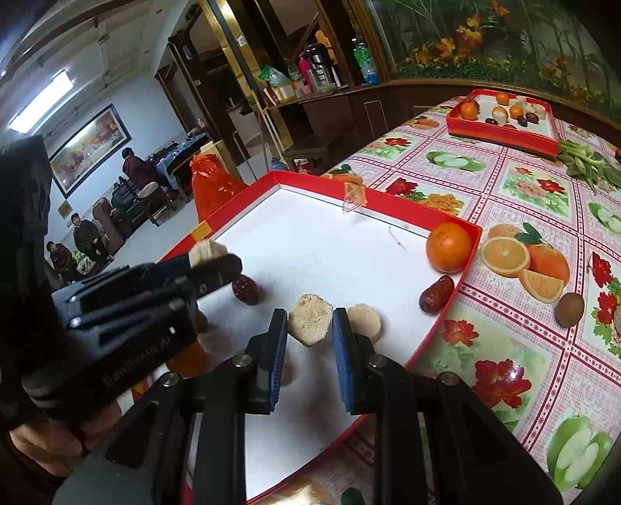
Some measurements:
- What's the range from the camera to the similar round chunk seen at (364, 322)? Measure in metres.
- around 0.13 m
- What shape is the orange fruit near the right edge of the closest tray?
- It is round, like a ball.
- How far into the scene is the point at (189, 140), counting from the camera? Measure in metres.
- around 3.15 m
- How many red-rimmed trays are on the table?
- There are two red-rimmed trays.
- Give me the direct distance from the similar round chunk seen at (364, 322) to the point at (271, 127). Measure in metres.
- around 2.12 m
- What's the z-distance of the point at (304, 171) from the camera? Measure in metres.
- around 1.73 m
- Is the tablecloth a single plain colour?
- No, it's patterned.
